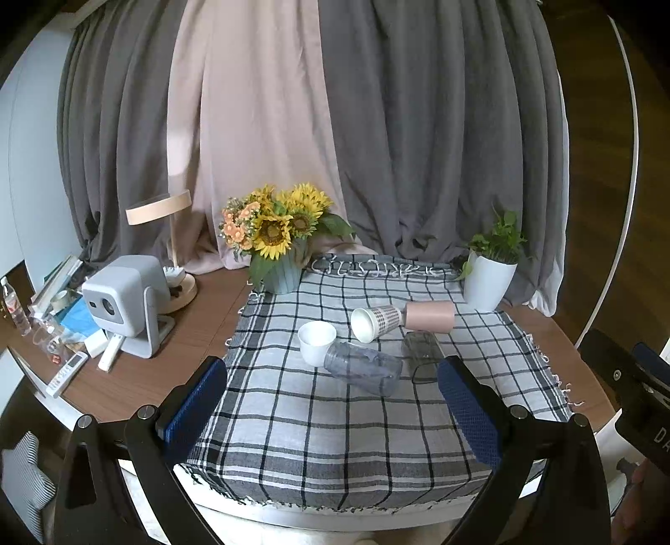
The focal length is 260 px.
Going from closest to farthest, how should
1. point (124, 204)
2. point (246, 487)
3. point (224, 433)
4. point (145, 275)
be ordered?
point (246, 487) < point (224, 433) < point (145, 275) < point (124, 204)

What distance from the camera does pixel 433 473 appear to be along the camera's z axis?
270 millimetres

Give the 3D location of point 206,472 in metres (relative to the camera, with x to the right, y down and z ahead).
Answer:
(-0.178, 0.265, 0.260)

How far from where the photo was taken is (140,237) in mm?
709

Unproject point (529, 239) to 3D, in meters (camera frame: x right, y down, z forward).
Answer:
(0.550, -0.125, 0.551)

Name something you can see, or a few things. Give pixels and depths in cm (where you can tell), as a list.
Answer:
- white plant pot [487, 285]: 56.8 cm
- clear bluish cup [363, 368]
- pink cup [430, 317]: 51.6 cm
- dark clear cup [422, 354]
- sunflower vase [280, 273]: 62.6 cm
- projector [125, 302]: 35.4 cm

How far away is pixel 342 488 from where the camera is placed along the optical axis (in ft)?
0.861

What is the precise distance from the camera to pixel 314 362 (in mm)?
443

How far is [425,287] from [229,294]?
1.815ft

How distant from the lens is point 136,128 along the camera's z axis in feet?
1.680

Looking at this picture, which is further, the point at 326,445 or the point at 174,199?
the point at 174,199

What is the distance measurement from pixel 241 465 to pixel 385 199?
667 mm

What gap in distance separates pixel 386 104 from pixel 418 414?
68.2cm

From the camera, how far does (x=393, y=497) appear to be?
0.259 m

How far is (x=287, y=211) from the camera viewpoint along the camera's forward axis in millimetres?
515

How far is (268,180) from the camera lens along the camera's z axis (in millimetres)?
644

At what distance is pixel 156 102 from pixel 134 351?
27.96 inches

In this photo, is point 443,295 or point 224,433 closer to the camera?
point 224,433
